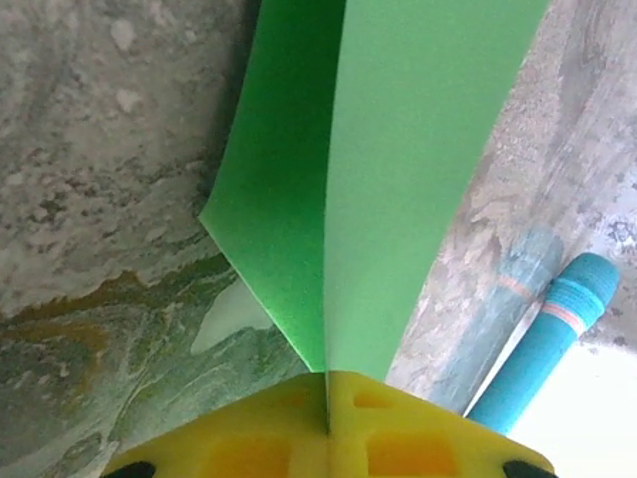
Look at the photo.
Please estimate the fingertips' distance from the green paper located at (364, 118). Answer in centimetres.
4.8 centimetres.
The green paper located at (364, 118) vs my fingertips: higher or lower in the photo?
Higher.
